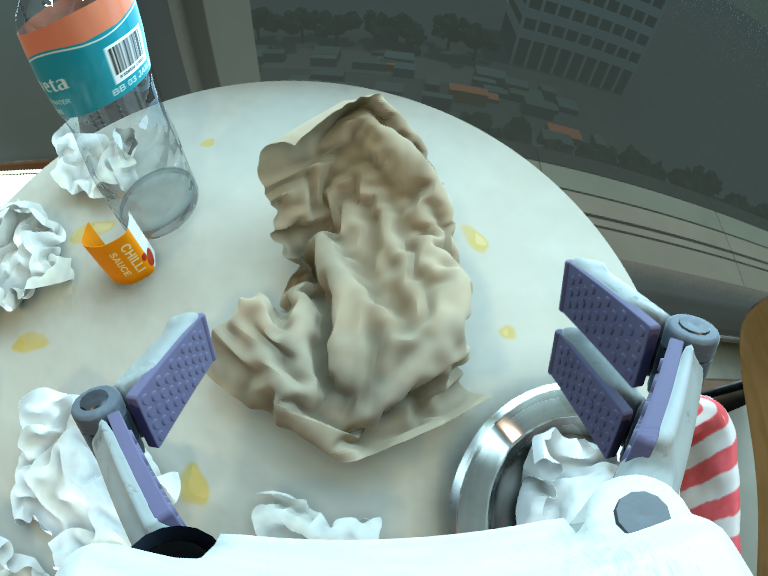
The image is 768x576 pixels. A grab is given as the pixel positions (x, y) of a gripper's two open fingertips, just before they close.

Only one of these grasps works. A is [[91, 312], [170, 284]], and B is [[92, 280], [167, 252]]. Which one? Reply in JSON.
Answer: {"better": "B", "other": "misses"}

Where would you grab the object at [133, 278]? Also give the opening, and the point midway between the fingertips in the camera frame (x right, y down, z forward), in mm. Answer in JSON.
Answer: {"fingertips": [[112, 298], [159, 226]], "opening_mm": 58, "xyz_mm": [-158, -17, 218]}

